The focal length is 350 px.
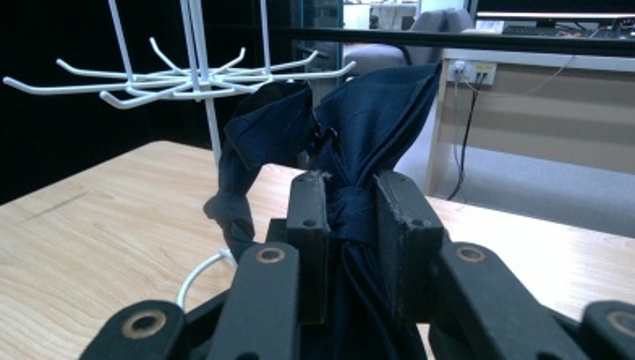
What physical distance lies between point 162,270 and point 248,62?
46.88 inches

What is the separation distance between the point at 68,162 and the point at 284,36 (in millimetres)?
821

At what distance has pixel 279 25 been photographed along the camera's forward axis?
1.434m

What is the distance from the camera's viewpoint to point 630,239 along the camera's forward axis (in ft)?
1.319

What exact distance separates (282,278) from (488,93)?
146.8 centimetres

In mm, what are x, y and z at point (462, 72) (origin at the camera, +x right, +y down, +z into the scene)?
(549, -408, 1326)

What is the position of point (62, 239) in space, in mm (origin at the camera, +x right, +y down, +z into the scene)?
(-306, 71, 423)

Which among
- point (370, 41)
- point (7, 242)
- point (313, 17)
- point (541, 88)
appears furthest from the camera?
point (313, 17)

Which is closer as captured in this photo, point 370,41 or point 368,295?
point 368,295

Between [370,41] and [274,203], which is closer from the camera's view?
[274,203]

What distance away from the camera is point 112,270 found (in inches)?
14.69

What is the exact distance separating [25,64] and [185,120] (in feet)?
1.934

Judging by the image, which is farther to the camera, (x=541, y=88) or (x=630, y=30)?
(x=630, y=30)

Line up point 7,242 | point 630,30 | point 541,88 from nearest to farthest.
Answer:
point 7,242 → point 541,88 → point 630,30

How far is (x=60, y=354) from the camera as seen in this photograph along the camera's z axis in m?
0.286

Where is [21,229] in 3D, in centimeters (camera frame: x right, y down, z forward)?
(-37.1, 6.2, 44.3)

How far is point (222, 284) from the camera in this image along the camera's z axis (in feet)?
1.154

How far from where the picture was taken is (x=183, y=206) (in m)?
0.482

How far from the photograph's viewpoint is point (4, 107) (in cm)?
95.4

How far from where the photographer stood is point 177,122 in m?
1.509

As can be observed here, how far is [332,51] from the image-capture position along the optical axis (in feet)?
5.917

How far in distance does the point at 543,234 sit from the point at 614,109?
1.113 m
